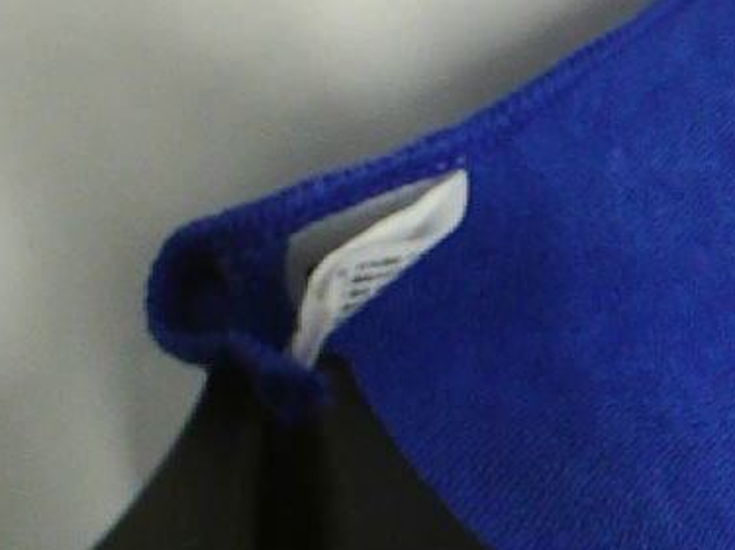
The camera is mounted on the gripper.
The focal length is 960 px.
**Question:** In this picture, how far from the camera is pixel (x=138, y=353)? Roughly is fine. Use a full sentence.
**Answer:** Measured from the camera, pixel (x=138, y=353) is 17 cm away.

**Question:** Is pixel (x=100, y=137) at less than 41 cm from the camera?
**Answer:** yes

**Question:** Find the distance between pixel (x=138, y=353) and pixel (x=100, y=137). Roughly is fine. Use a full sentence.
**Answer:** Measured in 3D, the distance from pixel (x=138, y=353) to pixel (x=100, y=137) is 4 cm.

